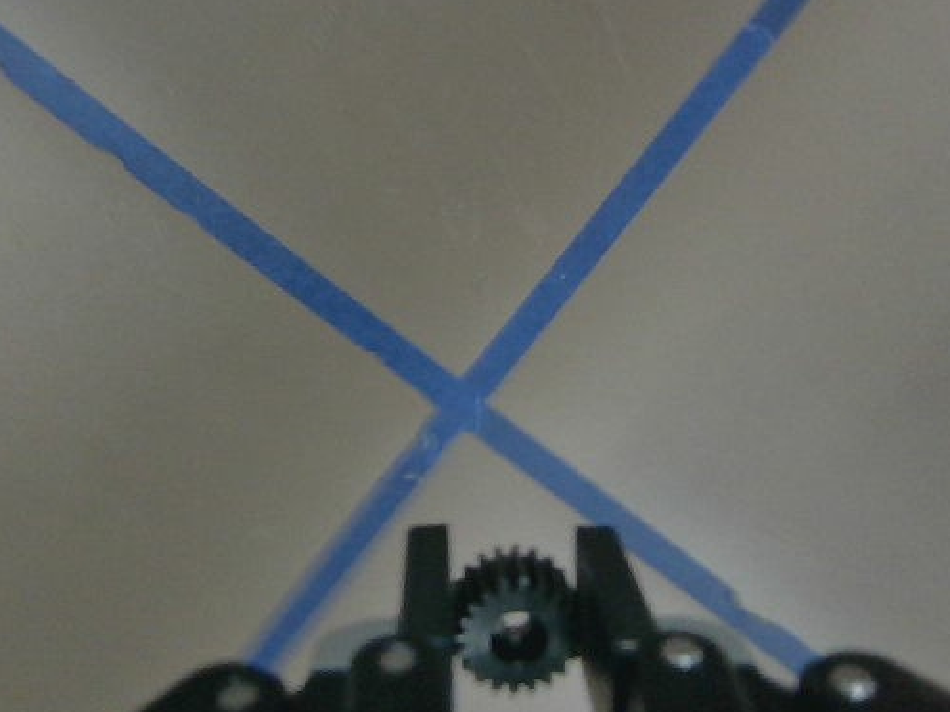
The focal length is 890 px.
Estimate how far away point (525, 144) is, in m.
0.249
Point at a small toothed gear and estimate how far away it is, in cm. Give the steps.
Pixel: (512, 600)
Edges: (458, 621), (571, 617)
Size in pixels = sqrt((571 - 458)^2 + (621 - 617)^2) = 113 px
Physical size ≈ 1.7 cm
Distance = focal length * physical size / size in pixels = 890 * 1.7 / 113 = 13.4 cm
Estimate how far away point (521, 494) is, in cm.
26.5
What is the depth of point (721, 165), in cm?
25.7
